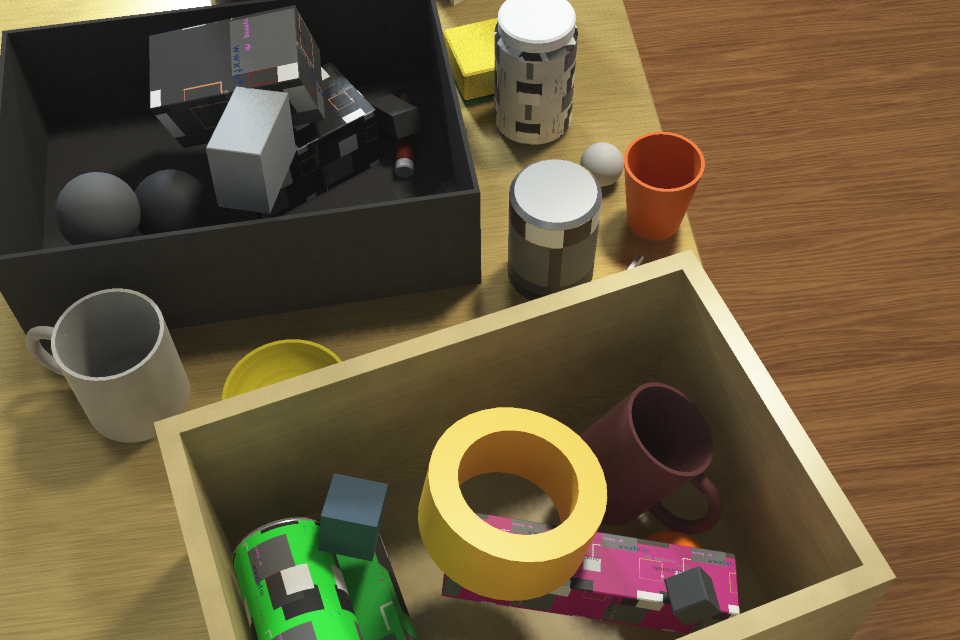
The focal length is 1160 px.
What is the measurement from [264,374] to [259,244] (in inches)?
4.23

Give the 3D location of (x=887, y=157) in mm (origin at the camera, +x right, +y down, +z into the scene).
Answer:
(743, -296, 2123)

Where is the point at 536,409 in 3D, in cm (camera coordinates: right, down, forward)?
(4.3, 6.8, 88.6)

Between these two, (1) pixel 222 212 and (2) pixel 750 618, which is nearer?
(2) pixel 750 618

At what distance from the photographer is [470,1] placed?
121.9 centimetres

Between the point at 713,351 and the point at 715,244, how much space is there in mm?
1249

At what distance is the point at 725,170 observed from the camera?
2108 millimetres

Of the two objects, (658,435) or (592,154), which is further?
(592,154)

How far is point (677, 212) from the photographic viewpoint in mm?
1000

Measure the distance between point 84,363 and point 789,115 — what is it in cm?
160.1

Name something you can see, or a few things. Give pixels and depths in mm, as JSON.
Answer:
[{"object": "cup", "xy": [663, 171], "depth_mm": 1032}]

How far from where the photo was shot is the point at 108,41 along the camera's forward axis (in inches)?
41.19

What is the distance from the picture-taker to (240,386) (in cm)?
93.0

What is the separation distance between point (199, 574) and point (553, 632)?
0.273m

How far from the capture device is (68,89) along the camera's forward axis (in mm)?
1083

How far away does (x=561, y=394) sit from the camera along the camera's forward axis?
0.882 m

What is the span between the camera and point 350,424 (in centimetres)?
80.2

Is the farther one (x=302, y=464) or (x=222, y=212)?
(x=222, y=212)
